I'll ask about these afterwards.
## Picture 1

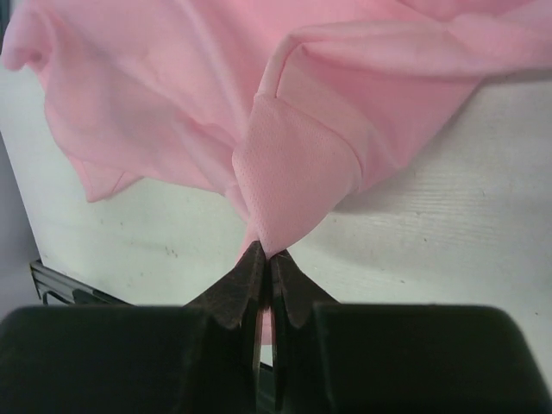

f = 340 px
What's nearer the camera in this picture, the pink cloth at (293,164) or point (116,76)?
the pink cloth at (293,164)
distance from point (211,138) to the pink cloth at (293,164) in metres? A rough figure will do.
0.17 m
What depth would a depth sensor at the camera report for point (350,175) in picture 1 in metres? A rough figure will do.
0.18 m
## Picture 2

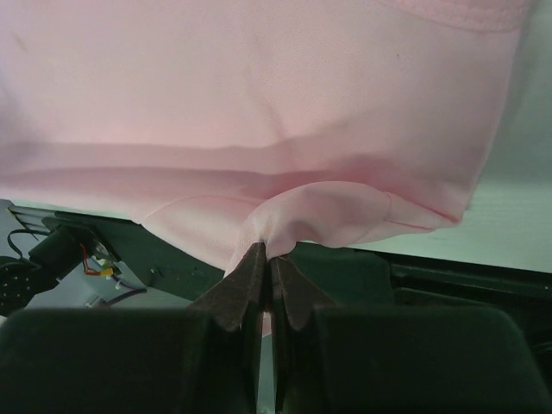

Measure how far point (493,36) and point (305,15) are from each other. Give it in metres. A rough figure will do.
0.07 m
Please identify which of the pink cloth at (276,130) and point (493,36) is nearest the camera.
point (493,36)
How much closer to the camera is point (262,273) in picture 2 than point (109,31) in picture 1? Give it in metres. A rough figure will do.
0.24 m
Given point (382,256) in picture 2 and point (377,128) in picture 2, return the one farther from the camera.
point (382,256) in picture 2
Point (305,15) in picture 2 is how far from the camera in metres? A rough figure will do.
0.13 m
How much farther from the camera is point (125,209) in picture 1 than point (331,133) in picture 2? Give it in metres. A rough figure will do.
0.31 m
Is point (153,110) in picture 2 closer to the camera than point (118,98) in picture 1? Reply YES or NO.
YES
